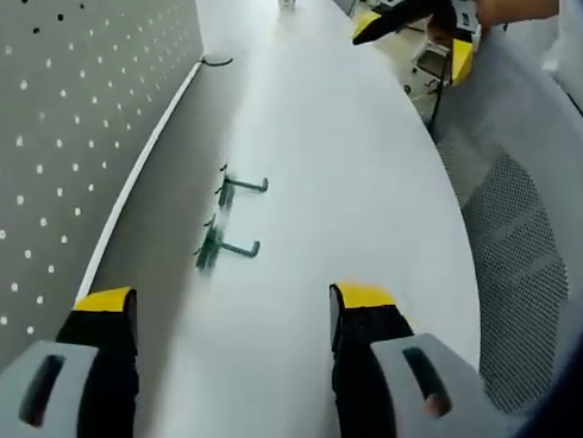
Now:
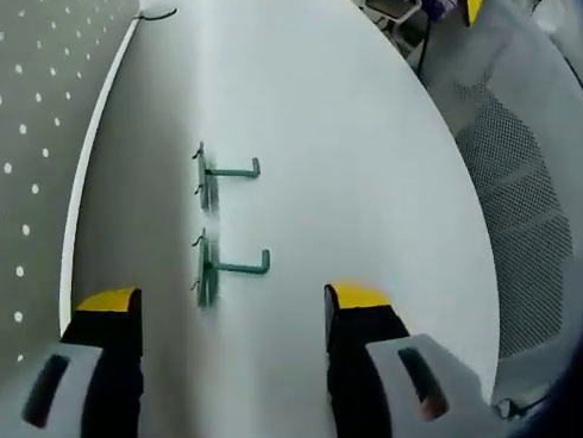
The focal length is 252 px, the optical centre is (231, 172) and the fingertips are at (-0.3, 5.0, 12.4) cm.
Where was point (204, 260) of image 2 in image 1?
[207, 236]
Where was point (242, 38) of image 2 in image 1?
[280, 89]
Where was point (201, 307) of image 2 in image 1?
[198, 271]
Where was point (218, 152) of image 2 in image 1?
[240, 170]
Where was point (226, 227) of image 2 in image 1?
[232, 224]
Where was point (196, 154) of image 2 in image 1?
[223, 167]
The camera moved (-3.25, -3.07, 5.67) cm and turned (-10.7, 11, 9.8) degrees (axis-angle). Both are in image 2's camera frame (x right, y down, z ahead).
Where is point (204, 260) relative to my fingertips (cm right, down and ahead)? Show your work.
Same point in image 1: (207, 236)
Lens distortion: small
Corrected for the turn = (207, 236) rotated by (10.7, -11, -9.8) degrees = (166, 196)
Disparity in y = 196 - 260 = -64 px
Pixels from centre = 196 - 172 = 24 px
Depth = (focal length · move down - pixels from centre · move ahead) / disparity = (252 · (-3.07) - 24 · 5.67) / (-64) = (-773.64 - 136.08) / (-64) = -909.72 / (-64) = 14.2 cm
Right of the camera ≈ -1.6 cm
Down from the camera ≈ 5.2 cm
Offset = (right, down, depth) - fingertips = (-1.6, 5.2, 14.2) - (-0.3, 5.0, 12.4) = (-1.3, 0.2, 1.8) cm
If I closed now, would that point be between the fingertips? no
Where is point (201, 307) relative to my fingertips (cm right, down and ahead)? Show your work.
Same point in image 1: (198, 271)
Lens distortion: too large to triangulate
Estimated depth ≈ 13.3 cm
Right of the camera ≈ -1.7 cm
Down from the camera ≈ 8.0 cm
Offset = (right, down, depth) - fingertips = (-1.7, 8.0, 13.3) - (-0.3, 5.0, 12.4) = (-1.4, 3.0, 0.9) cm
If I closed now, would that point be between the fingertips? no
